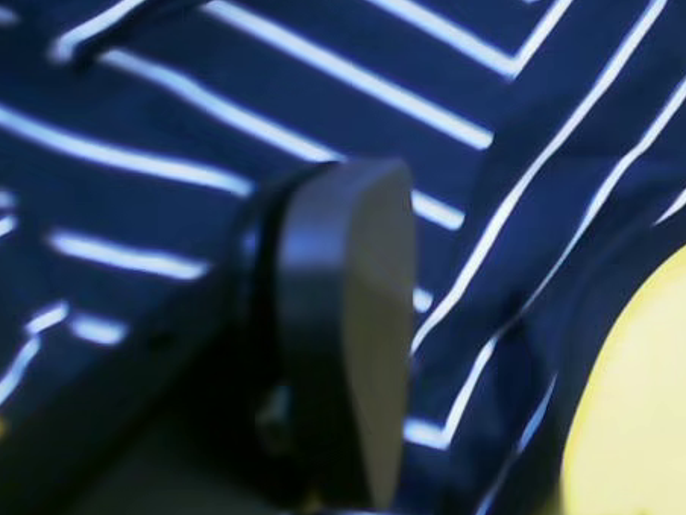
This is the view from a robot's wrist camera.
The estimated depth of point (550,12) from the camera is 27 centimeters.
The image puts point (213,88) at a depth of 25 centimeters.
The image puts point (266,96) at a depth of 25 centimeters.
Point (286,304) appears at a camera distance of 9 centimeters.
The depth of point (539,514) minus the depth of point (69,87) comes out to 4 centimeters.
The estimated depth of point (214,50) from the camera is 25 centimeters.
